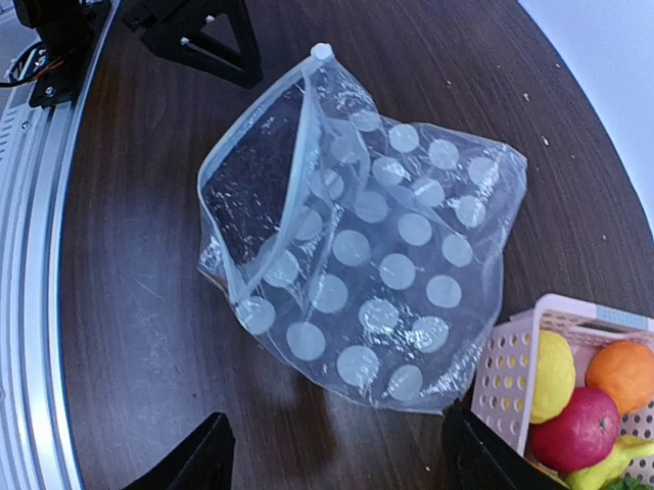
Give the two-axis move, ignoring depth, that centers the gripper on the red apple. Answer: right 17.7 cm, down 12.5 cm
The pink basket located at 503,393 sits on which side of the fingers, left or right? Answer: right
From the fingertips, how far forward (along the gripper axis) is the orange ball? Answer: around 8.8 cm
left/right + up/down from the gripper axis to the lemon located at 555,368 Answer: right 15.5 cm, down 7.3 cm
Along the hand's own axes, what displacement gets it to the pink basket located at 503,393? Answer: right 11.4 cm, down 8.8 cm, forward 8.1 cm
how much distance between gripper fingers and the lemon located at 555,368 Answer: around 19.0 cm
